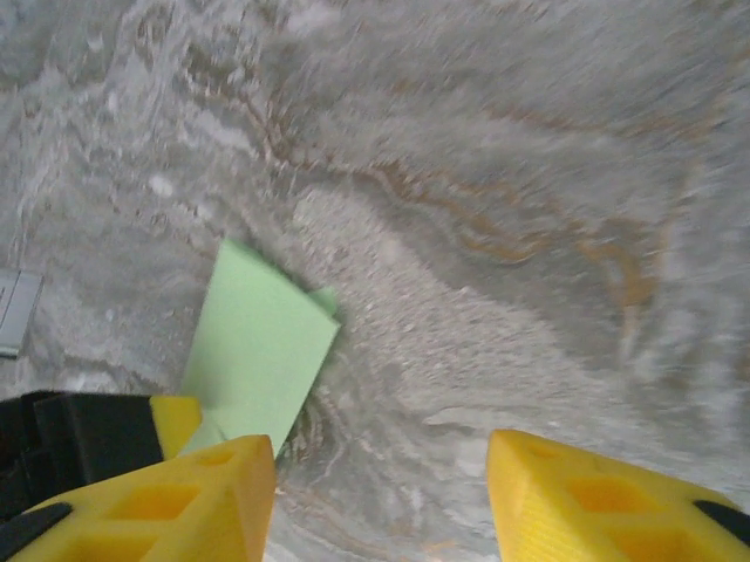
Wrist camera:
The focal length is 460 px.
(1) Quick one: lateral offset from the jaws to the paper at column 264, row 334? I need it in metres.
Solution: Measured sideways from the fingers, the position of the paper at column 264, row 334 is 0.061 metres to the left.
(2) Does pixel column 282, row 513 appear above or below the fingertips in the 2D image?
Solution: Pixel column 282, row 513 appears below the fingertips in the 2D image.
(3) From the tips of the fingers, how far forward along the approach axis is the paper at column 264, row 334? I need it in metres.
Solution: The along-axis distance from the fingertips to the paper at column 264, row 334 works out to 0.143 metres.
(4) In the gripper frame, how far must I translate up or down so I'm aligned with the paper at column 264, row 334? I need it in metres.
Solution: The TCP, moving up or down in the gripper's frame to center on the paper at column 264, row 334, needs to go 0.059 metres down.
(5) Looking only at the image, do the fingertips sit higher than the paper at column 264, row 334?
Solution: No.
